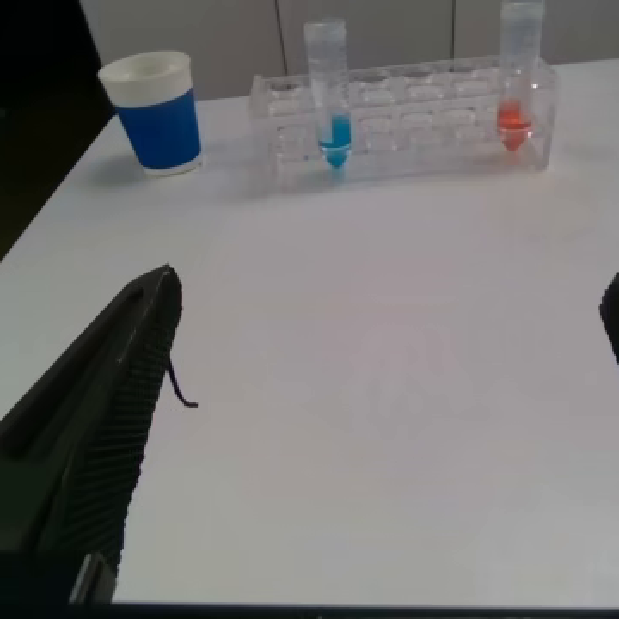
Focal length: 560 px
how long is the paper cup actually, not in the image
Around 0.105 m, longest side.
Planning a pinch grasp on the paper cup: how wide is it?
Something like 0.064 m.
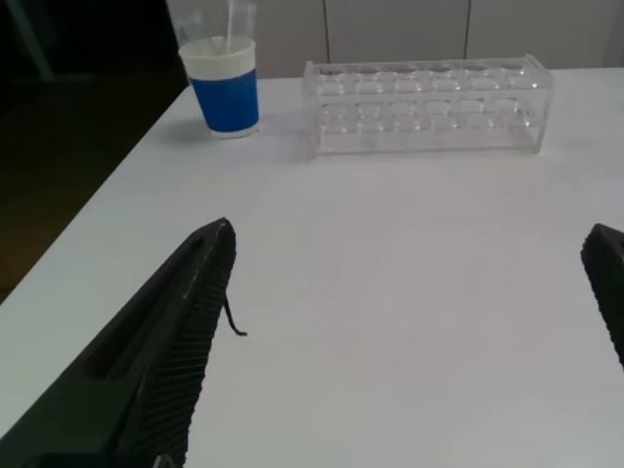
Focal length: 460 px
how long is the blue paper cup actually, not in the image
Around 0.099 m, longest side.
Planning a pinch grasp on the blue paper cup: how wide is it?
Something like 0.063 m.
